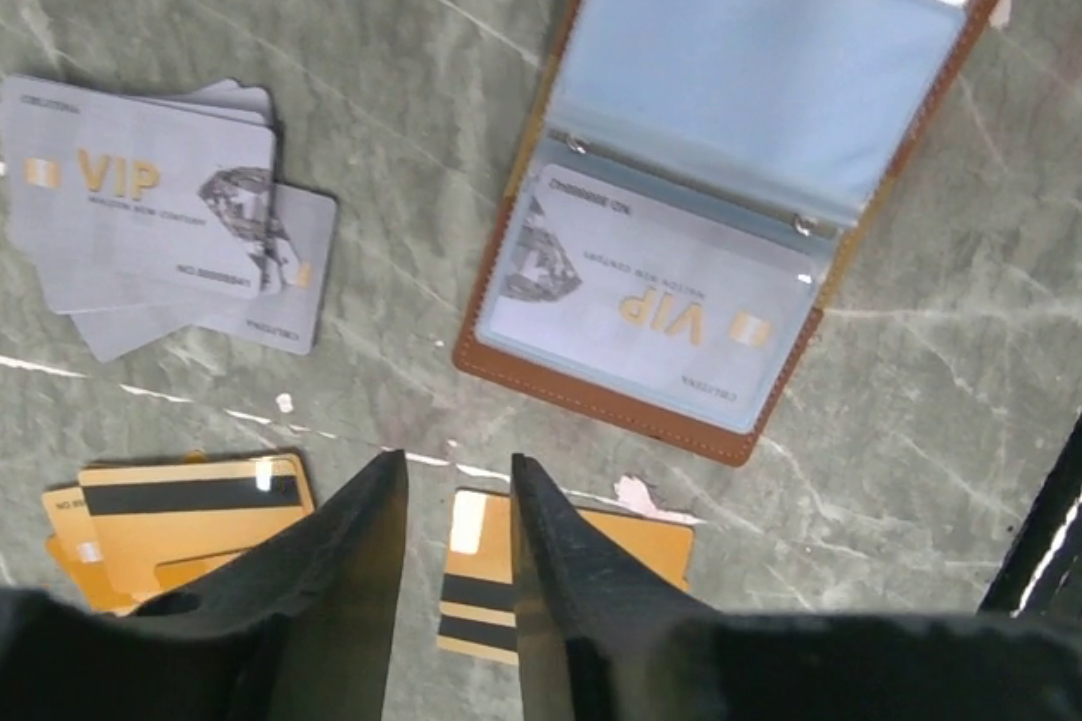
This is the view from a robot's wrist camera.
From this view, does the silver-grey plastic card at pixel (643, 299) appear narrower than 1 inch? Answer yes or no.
no
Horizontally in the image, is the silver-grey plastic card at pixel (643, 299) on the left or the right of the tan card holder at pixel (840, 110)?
left
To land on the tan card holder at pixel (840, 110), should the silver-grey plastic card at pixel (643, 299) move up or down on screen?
up
